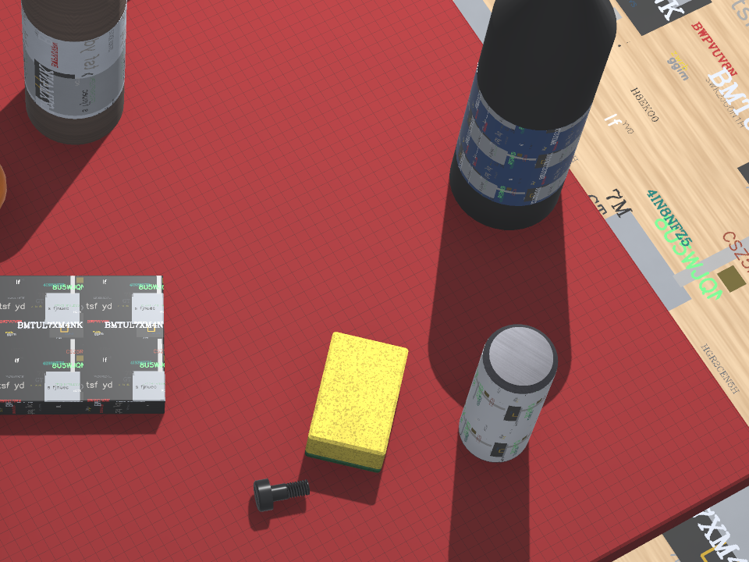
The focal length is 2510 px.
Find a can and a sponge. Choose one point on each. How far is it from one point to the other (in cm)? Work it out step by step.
Can: pixel (507, 393), depth ≈ 174.1 cm
Sponge: pixel (356, 402), depth ≈ 182.5 cm
Gap across the image ≈ 10.5 cm
Depth gap = 182.5 − 174.1 = 8.4 cm
Straight-line distance = √(gap across the image² + depth gap²) = √(10.5² + 8.4²) = 13.4 cm
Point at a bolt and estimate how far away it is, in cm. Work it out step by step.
Pixel: (277, 492)
Opposite edges: (254, 496), (308, 487)
Span in pixels = √((308 − 254)² + (496 − 487)²) = 55 px
Real span ≈ 4.0 cm
Depth = focal length × real span / span in pixels = 2510 × 4.0 / 55 = 182.5 cm
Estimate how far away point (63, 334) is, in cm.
183.8
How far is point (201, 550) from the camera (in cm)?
180.1
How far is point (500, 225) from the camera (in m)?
1.937
